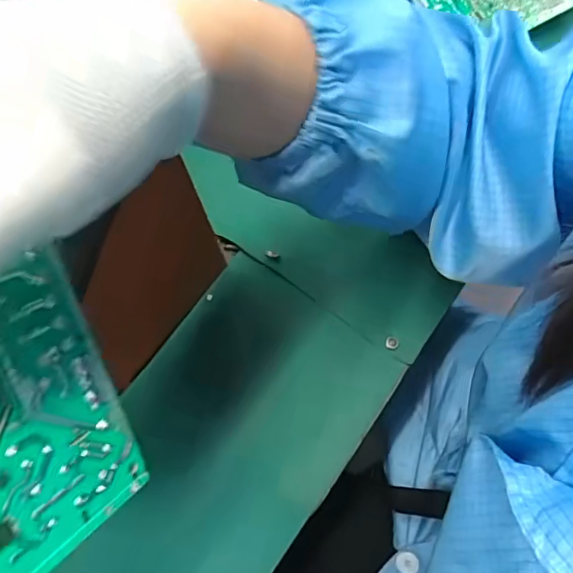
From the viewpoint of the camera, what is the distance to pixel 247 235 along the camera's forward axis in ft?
1.342

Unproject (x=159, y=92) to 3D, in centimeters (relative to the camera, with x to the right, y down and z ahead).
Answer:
(-3.3, -5.3, 15.9)

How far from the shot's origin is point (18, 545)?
181 mm

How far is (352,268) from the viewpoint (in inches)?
15.71

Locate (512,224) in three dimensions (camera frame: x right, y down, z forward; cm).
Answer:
(12.9, -3.5, 28.8)

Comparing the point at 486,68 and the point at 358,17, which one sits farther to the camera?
the point at 486,68

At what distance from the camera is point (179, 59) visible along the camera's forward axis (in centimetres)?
16.1

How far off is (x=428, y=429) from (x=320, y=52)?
1.344ft

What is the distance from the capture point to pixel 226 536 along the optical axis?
352mm

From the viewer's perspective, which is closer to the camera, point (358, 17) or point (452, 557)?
point (358, 17)

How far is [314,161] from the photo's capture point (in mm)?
247

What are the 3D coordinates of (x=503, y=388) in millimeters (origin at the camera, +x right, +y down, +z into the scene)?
(126, 58, 292)

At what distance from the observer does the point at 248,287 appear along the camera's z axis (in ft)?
1.320

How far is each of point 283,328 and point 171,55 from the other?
0.251m

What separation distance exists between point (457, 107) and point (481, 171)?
43mm

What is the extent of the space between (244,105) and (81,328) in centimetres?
9.9

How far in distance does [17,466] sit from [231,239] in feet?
0.827

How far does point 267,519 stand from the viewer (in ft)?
1.165

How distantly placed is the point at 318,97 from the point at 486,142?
4.90 inches

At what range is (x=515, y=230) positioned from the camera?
28.6cm
